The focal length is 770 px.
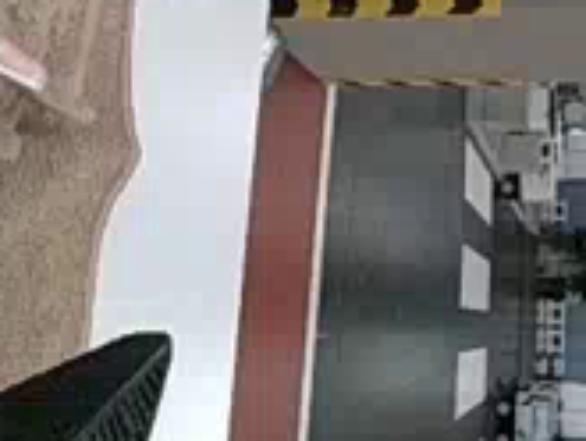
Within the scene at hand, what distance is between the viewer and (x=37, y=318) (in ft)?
1.215

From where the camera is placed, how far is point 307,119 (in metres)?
2.968

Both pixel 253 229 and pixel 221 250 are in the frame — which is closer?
pixel 221 250

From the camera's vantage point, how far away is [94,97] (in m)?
0.394

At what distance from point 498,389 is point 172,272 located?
8919mm

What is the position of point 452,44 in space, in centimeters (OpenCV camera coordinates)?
(52.3, -58.1, 247.5)

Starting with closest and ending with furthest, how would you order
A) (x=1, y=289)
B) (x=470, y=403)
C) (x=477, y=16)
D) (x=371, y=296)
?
(x=1, y=289), (x=477, y=16), (x=371, y=296), (x=470, y=403)

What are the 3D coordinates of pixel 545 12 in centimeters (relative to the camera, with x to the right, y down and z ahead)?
(73.0, -60.8, 213.0)

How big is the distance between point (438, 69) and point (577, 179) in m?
10.717

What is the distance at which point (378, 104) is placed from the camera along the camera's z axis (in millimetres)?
3899

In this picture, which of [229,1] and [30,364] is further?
[229,1]

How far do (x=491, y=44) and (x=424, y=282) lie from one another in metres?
2.798

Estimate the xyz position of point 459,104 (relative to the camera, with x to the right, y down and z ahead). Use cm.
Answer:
(136.2, -94.6, 618.8)

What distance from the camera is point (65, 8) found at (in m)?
0.367

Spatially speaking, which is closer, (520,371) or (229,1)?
(229,1)

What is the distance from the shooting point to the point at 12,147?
34.2 cm

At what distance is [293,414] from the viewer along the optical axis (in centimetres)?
298.2

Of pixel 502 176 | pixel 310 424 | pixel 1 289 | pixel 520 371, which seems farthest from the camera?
pixel 520 371

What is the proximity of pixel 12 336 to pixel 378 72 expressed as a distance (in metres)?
2.598

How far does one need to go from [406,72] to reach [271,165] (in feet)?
1.983

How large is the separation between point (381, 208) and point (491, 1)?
2.009 m

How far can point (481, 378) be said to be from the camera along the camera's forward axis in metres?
7.568

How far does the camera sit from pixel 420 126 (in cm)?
485.3
